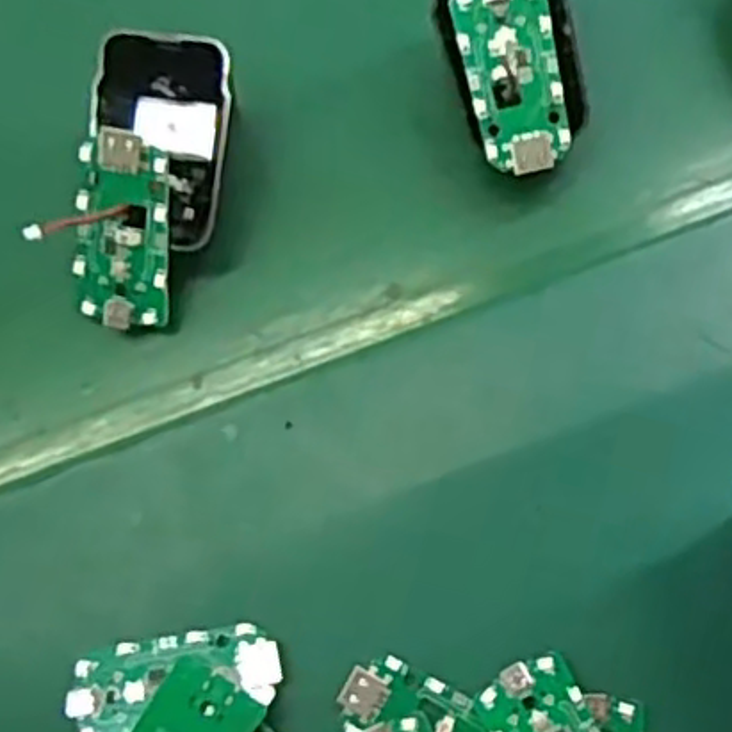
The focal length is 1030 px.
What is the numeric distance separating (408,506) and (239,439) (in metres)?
0.062

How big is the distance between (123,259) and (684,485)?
0.204 meters

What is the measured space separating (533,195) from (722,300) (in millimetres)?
78

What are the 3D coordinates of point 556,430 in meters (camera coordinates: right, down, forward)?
(0.064, 0.022, 0.336)

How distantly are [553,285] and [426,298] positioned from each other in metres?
0.045

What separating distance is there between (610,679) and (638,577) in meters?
0.035

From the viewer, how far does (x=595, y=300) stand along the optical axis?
0.351m

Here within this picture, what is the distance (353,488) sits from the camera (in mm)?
341

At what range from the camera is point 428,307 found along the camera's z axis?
1.195 ft

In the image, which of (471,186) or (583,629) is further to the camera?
(471,186)

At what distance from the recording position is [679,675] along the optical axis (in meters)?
0.322

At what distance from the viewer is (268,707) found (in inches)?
12.80

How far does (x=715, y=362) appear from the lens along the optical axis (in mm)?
338

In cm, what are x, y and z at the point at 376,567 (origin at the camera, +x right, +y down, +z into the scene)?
(0.4, 6.6, 33.4)

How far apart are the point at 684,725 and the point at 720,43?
0.249 meters

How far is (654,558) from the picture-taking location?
32.8cm

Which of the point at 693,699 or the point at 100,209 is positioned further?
the point at 100,209

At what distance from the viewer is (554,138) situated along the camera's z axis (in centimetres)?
35.1

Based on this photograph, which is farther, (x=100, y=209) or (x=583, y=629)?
(x=100, y=209)

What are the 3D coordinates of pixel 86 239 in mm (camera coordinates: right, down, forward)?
(-92, -41, 366)

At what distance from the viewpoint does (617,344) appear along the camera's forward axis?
13.56 inches
